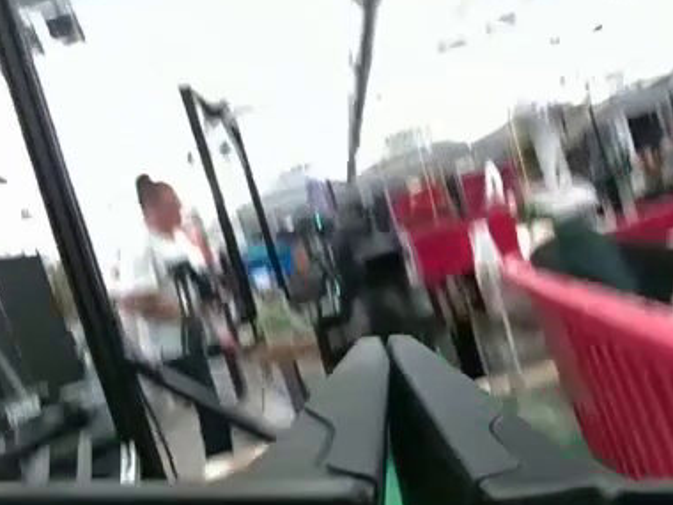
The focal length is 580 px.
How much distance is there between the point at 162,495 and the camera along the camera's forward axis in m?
0.034

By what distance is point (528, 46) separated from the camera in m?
5.096

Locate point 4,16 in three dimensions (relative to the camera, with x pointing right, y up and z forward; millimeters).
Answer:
(-425, 301, 737)

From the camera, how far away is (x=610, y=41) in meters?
4.848

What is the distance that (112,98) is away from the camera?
187.30 inches

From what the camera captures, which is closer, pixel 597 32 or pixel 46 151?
pixel 46 151

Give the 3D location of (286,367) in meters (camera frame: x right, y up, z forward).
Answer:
(-0.201, -0.458, 2.281)

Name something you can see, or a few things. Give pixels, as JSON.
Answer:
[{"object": "person", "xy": [165, 286]}]

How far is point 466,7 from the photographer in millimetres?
5297

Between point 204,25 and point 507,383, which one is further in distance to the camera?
point 204,25

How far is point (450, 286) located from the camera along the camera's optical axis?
0.642 meters

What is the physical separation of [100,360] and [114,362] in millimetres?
19

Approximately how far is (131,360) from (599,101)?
4941 millimetres

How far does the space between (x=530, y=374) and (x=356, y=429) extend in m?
0.622

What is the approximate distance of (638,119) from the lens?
4701 millimetres

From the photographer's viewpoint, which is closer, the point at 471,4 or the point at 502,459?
the point at 502,459

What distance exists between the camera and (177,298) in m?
2.685

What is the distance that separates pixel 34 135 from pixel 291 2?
14.713 feet
